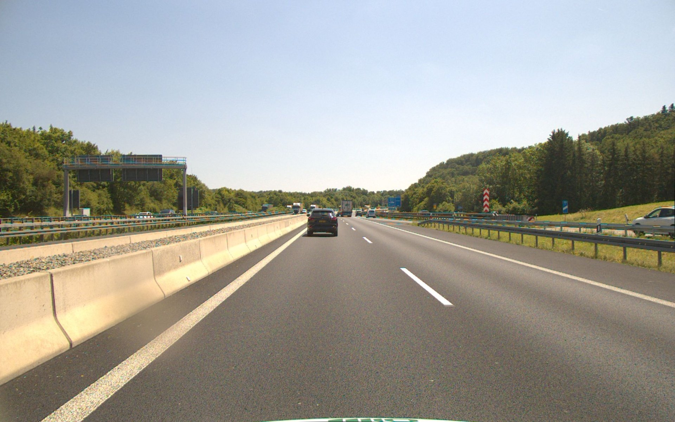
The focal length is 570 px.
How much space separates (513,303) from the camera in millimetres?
9413

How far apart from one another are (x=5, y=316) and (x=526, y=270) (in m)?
12.3

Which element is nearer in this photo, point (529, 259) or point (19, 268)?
point (19, 268)

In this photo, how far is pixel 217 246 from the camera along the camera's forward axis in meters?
15.0

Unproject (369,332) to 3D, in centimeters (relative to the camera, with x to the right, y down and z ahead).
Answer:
(34, 151, 724)

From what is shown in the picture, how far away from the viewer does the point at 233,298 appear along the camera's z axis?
980 cm

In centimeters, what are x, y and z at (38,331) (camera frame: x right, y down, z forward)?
(-307, 119, 573)

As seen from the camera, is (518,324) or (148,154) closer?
(518,324)

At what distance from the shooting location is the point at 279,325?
7.48 metres

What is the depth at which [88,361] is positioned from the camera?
5.72 m

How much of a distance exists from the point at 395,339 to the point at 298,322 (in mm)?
1664

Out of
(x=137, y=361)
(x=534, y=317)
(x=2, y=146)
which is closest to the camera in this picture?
(x=137, y=361)

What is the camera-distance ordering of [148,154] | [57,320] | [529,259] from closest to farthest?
[57,320] → [529,259] → [148,154]

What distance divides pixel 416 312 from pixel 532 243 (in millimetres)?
20569

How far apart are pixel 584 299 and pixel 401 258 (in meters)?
8.40

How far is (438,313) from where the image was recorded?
8431 mm

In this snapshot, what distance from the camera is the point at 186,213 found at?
78.0m

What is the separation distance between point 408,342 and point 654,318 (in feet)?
13.5

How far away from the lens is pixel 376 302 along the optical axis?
946cm

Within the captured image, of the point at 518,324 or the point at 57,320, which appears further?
the point at 518,324

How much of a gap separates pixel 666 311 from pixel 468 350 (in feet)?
14.8

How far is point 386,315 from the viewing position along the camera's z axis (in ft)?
27.1

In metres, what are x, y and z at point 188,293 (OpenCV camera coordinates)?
(-2.82, 1.49, 10.39)
